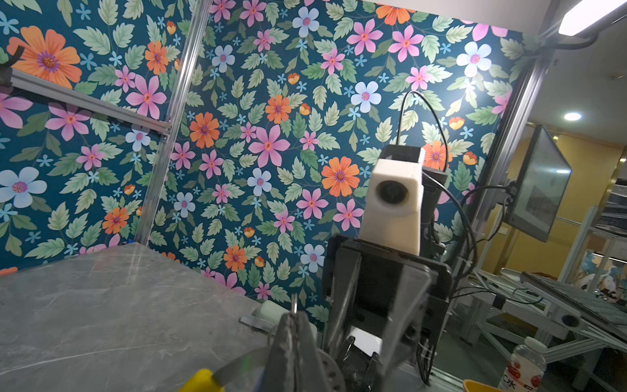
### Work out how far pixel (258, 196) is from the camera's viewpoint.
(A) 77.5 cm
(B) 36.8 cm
(A)

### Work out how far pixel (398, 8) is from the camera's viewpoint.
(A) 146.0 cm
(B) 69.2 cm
(B)

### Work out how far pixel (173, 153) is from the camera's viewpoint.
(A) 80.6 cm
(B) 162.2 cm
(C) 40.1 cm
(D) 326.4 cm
(A)

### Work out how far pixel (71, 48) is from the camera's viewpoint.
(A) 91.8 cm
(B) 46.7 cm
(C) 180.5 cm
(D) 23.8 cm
(B)

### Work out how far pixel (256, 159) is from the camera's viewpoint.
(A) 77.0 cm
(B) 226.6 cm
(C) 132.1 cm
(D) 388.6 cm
(A)

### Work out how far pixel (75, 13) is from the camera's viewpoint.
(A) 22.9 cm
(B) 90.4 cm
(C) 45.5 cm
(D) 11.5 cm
(C)

